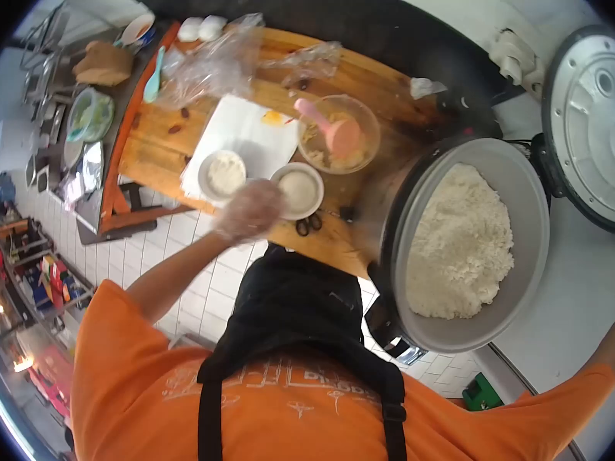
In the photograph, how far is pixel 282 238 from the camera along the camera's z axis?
60.7 centimetres

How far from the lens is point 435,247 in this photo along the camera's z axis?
1.489 ft

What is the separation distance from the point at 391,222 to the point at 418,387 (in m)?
0.216

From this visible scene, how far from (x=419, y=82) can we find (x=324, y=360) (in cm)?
65.7

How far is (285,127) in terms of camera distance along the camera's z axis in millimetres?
567

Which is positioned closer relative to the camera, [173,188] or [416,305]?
[416,305]

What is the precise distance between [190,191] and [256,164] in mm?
199

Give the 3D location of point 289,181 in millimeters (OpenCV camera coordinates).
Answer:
(-43, -114, 545)

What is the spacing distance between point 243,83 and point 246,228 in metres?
0.403

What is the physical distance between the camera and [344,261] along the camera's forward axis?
61.6 cm

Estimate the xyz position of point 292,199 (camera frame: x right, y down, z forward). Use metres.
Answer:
(-0.034, -0.071, 0.536)

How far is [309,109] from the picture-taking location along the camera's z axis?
44.3 centimetres

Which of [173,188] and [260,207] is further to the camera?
[173,188]

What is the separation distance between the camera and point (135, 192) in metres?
1.176

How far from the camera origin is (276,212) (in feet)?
1.426

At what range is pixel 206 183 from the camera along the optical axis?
55.7 centimetres

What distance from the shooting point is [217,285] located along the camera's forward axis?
53.66 inches

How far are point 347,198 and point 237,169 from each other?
0.289 metres

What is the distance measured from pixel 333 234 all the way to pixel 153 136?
2.039ft

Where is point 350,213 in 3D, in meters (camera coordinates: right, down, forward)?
(0.107, -0.043, 0.578)
